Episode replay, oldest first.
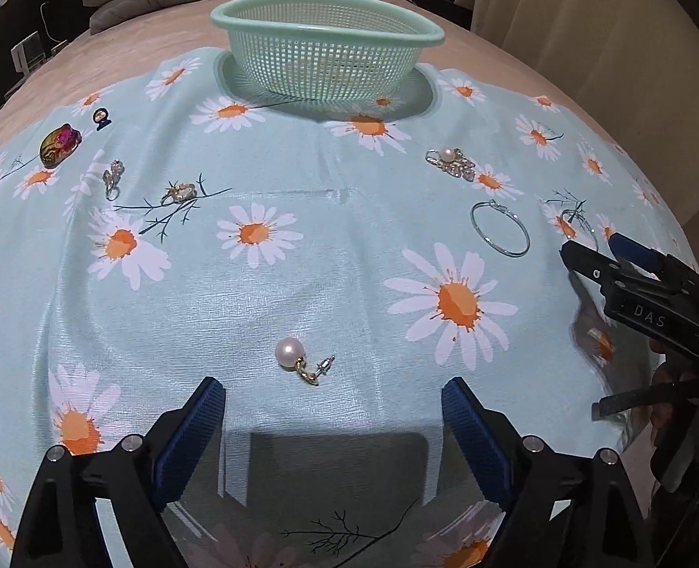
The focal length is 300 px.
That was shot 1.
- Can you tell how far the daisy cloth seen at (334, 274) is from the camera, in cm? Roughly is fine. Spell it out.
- thirteen centimetres
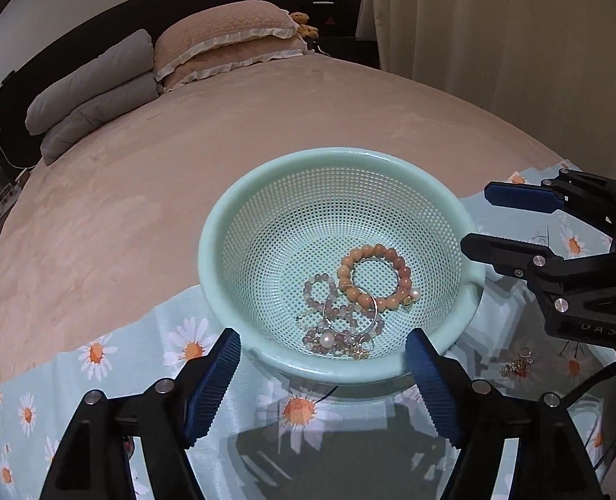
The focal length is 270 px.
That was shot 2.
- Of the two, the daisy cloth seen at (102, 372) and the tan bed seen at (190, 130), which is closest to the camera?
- the daisy cloth
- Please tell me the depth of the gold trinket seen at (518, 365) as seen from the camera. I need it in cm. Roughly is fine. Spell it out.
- seventeen centimetres
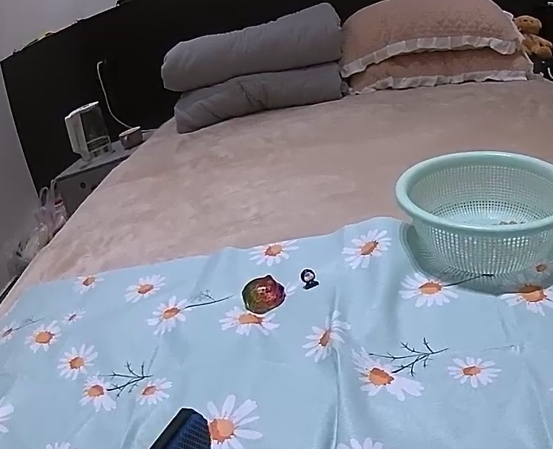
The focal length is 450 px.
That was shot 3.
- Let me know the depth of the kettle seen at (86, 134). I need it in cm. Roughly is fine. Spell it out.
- one hundred eighty centimetres
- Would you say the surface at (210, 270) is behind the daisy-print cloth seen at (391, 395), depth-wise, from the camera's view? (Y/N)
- Y
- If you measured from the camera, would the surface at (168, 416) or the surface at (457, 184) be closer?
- the surface at (168, 416)
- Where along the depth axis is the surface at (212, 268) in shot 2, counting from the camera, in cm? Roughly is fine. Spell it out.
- seventeen centimetres
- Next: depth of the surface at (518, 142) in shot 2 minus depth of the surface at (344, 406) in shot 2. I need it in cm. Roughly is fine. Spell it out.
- twenty-six centimetres
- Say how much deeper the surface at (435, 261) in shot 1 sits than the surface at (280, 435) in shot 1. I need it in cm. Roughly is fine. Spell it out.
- five centimetres
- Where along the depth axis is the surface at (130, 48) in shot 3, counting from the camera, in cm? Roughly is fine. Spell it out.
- one hundred ninety-one centimetres
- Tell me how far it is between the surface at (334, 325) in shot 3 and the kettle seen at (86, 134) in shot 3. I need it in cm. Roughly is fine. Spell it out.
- one hundred seventy-two centimetres
